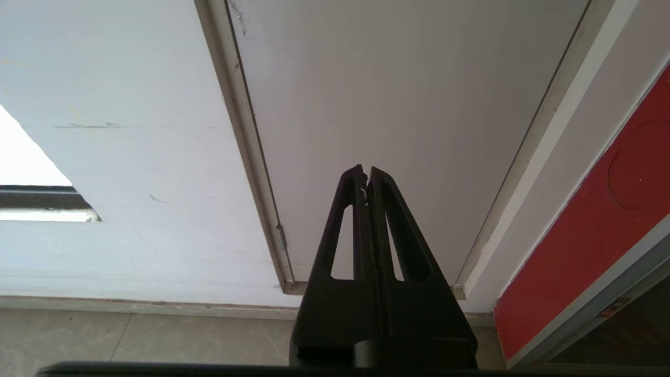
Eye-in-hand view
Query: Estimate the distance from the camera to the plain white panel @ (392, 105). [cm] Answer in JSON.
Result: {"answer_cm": 59.7}
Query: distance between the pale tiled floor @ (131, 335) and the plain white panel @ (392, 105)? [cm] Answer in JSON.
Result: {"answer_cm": 118.4}
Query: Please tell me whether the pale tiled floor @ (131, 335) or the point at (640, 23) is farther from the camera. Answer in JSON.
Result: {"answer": "pale tiled floor @ (131, 335)"}
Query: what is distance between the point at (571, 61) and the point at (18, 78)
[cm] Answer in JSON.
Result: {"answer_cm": 89.7}
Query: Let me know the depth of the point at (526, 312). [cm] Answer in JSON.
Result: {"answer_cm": 84.1}
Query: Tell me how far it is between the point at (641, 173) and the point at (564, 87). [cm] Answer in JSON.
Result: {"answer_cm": 17.6}
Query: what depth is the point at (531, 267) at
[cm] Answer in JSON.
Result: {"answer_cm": 82.3}
